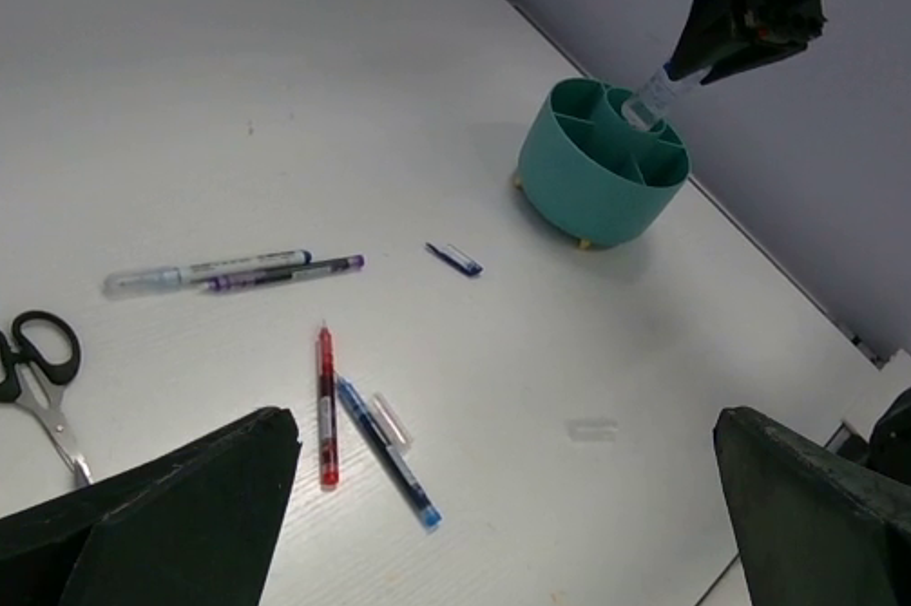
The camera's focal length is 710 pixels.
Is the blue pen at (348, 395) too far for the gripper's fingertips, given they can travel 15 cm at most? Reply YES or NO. YES
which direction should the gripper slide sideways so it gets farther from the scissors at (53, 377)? right
